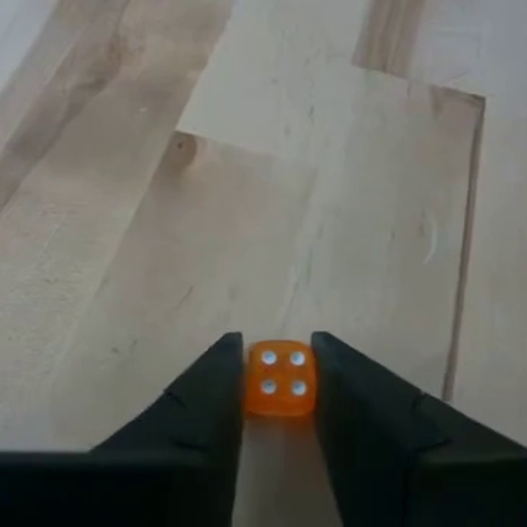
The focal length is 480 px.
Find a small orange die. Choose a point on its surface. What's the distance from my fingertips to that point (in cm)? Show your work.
Where the fingertips would meet: pixel (279, 350), depth ≈ 11.0 cm
Small orange die: pixel (275, 382), depth ≈ 9.4 cm
Ahead = object depth - fingertip depth = 9.4 - 11.0 = -1.6 cm
Right of the fingertips ≈ -0.2 cm
Down from the fingertips ≈ 0.4 cm
Total distance = √(ahead² + right² + down²) = √((-1.6)² + (-0.2)² + 0.4²) = 1.7 cm
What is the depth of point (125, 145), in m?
0.122
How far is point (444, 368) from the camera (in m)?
0.102
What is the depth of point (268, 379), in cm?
9.4
